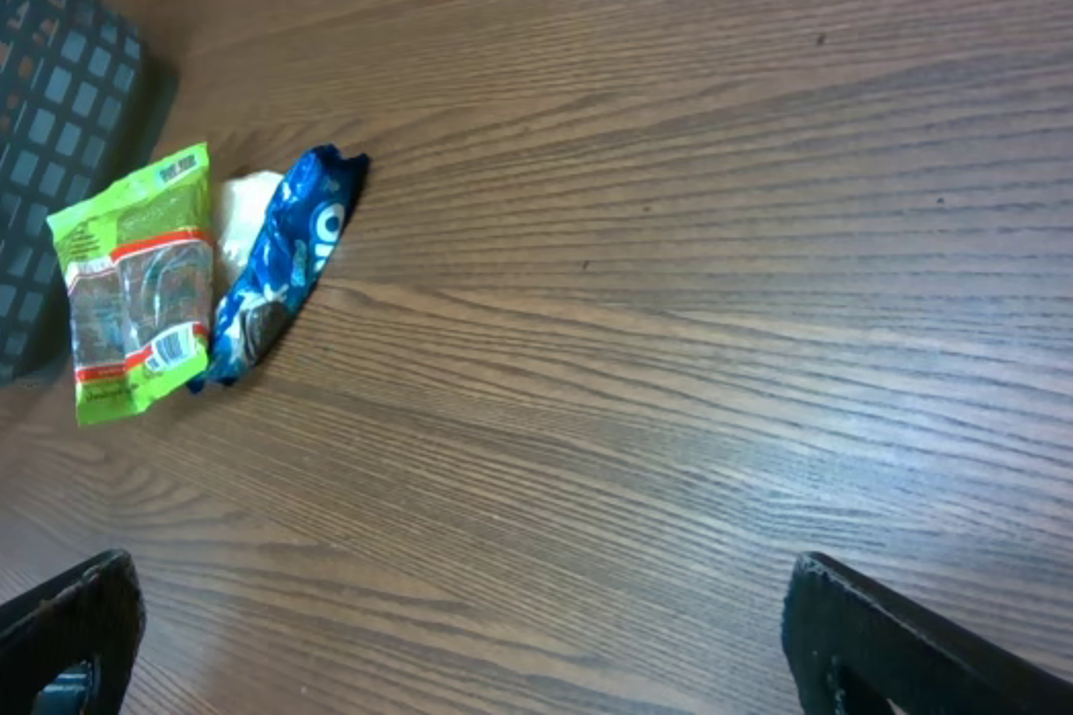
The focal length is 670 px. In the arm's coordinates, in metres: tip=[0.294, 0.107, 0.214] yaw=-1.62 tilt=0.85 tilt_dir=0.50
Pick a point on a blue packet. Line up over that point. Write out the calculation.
Blue packet: pixel (312, 201)
Where the gripper would land: (734, 548)
Gap right in the picture ~ -0.233 m
Gap up in the picture ~ 0.211 m
Picture right, in the arm's axes = (cos(yaw), sin(yaw)) = (cos(-1.62), sin(-1.62)) = (-0.049, -0.999)
Picture up, in the arm's axes = (-sin(yaw), cos(yaw)) = (0.999, -0.049)
Move = gap right * picture right + gap up * picture up = -0.233 * (-0.049, -0.999) + 0.211 * (0.999, -0.049) = (0.222, 0.222) m
Goal = tip + move = (0.294, 0.107) + (0.222, 0.222) = (0.516, 0.329) m
Length of the move = sqrt(0.222**2 + 0.222**2) = 0.314 m
Lined up already (within 0.02 m)? 0.314 >= 0.02, so no
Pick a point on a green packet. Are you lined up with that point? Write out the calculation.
Green packet: pixel (134, 253)
Where the gripper would land: (734, 548)
Gap right in the picture ~ -0.365 m
Gap up in the picture ~ 0.190 m
Picture right, in the arm's axes = (cos(yaw), sin(yaw)) = (cos(-1.62), sin(-1.62)) = (-0.049, -0.999)
Picture up, in the arm's axes = (-sin(yaw), cos(yaw)) = (0.999, -0.049)
Move = gap right * picture right + gap up * picture up = -0.365 * (-0.049, -0.999) + 0.190 * (0.999, -0.049) = (0.208, 0.355) m
Goal = tip + move = (0.294, 0.107) + (0.208, 0.355) = (0.502, 0.462) m
Length of the move = sqrt(0.208**2 + 0.355**2) = 0.411 m
Lined up (within 0.02 m)? 0.411 >= 0.02, so no
